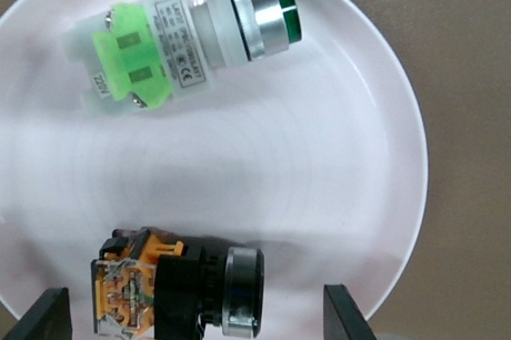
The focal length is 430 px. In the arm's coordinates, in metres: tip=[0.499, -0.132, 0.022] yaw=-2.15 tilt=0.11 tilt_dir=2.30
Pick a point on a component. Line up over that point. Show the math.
Component: pixel (161, 286)
Spot straight below the gripper: (196, 293)
Gap right in the image ≈ -0.012 m
Gap up in the image ≈ 0.003 m
Image right, in the arm's axes = (cos(yaw), sin(yaw)) = (cos(-2.15), sin(-2.15)) = (-0.547, -0.837)
Image up, in the arm's axes = (-sin(yaw), cos(yaw)) = (0.837, -0.547)
Move = gap right · image right + gap up · image up = -0.012 · (-0.547, -0.837) + 0.003 · (0.837, -0.547) = (0.009, 0.008) m
New position = tip + move = (0.499, -0.132) + (0.009, 0.008) = (0.508, -0.124) m
Length of the move = √(0.009² + 0.008²) = 0.012 m
Lined up before the move (within 0.02 m)? 0.012 < 0.02, so yes
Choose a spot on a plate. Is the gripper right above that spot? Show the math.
Plate: pixel (297, 162)
Spot straight below the gripper: (196, 293)
Gap right in the image ≈ 0.042 m
Gap up in the image ≈ 0.044 m
Image right, in the arm's axes = (cos(yaw), sin(yaw)) = (cos(-2.15), sin(-2.15)) = (-0.547, -0.837)
Image up, in the arm's axes = (-sin(yaw), cos(yaw)) = (0.837, -0.547)
Move = gap right · image right + gap up · image up = 0.042 · (-0.547, -0.837) + 0.044 · (0.837, -0.547) = (0.014, -0.059) m
New position = tip + move = (0.499, -0.132) + (0.014, -0.059) = (0.513, -0.191) m
Length of the move = √(0.014² + (-0.059)²) = 0.061 m
Lined up (within 0.02 m)? 0.061 ≥ 0.02, so no
